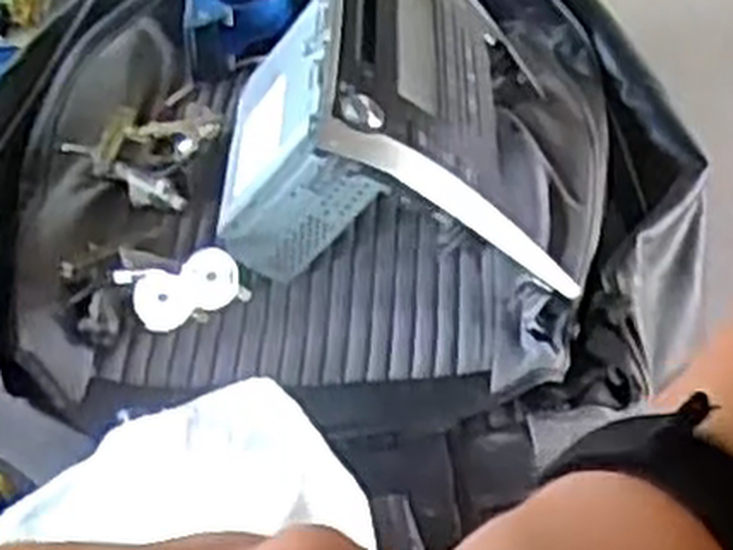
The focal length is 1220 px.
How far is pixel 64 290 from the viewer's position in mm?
842

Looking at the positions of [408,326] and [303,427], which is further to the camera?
[408,326]

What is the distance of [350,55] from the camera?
78.3 cm

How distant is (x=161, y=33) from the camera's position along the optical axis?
3.559ft

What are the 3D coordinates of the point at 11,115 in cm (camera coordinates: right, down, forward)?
(-29.1, -13.2, 101.7)

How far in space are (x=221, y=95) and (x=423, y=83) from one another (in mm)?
300

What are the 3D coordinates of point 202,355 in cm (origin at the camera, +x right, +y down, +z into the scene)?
(-11.2, 5.5, 84.7)

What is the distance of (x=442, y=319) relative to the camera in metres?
0.838

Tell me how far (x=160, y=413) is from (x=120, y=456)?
41mm

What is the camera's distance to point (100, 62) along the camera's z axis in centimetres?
106.8

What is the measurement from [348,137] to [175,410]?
0.206 metres

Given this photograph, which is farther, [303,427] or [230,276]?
[230,276]

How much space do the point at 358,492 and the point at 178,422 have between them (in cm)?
12.9

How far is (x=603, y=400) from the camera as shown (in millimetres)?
796

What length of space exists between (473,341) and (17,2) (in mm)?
680

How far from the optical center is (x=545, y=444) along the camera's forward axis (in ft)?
2.515

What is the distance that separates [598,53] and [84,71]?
45.0cm

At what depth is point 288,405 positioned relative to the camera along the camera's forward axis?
782 mm

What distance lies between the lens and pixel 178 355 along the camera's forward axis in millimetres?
840

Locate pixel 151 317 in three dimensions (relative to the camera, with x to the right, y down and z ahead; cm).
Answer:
(-14.6, 2.9, 84.4)
